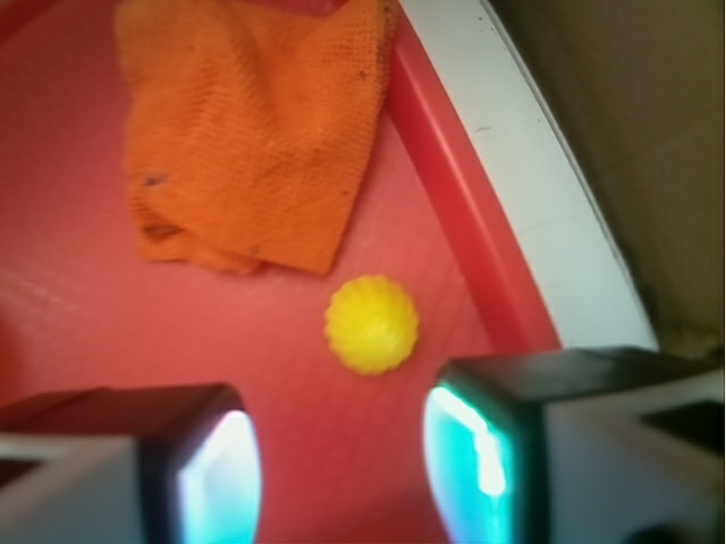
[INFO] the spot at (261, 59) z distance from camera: 0.11 meters
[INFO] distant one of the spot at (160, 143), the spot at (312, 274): the spot at (312, 274)
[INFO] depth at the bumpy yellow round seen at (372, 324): 0.12 meters
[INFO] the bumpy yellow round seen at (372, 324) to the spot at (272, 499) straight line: 0.08 meters
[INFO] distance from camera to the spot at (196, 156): 0.11 meters
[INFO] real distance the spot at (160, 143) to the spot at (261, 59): 0.04 meters
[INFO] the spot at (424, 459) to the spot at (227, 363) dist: 0.08 meters
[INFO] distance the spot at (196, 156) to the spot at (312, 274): 0.06 meters
